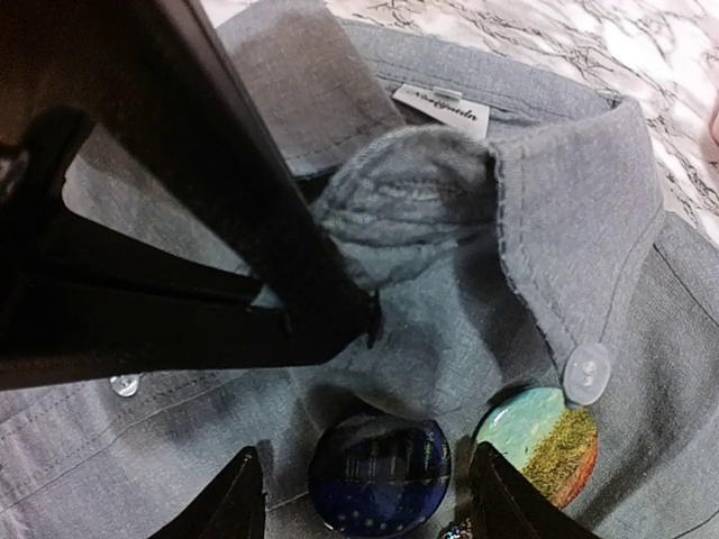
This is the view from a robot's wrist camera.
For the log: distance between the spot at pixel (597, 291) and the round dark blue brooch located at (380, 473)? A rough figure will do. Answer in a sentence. They're about 7 cm apart.
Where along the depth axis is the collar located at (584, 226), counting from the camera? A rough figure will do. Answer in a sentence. That's 7 cm.
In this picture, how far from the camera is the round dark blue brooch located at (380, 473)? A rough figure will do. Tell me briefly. About 9 cm.
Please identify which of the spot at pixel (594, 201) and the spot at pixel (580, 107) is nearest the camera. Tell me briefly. The spot at pixel (594, 201), by the look of it.
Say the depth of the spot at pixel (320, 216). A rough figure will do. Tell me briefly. 6 cm or so.
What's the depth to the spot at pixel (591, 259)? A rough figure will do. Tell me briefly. Maybe 7 cm.
